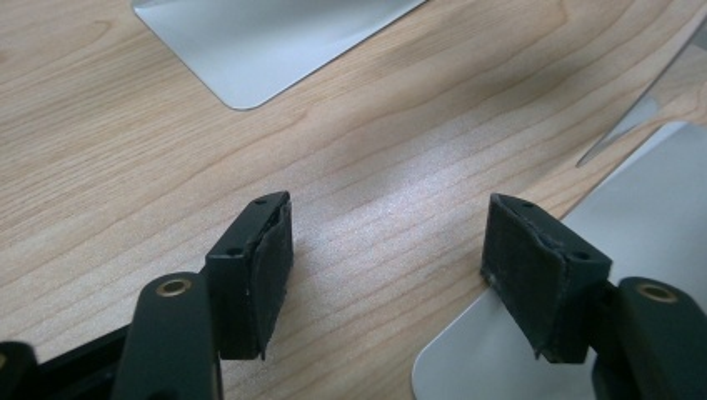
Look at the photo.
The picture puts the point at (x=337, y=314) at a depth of 10.0 cm.
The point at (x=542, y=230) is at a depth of 7.3 cm.
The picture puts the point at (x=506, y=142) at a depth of 13.0 cm.
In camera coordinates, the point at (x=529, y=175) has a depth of 12.3 cm.
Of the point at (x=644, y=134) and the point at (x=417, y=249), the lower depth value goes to the point at (x=417, y=249).
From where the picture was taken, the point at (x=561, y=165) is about 12.5 cm away.
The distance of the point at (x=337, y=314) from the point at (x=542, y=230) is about 5.7 cm.
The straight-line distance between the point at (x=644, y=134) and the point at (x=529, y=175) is 5.0 cm.
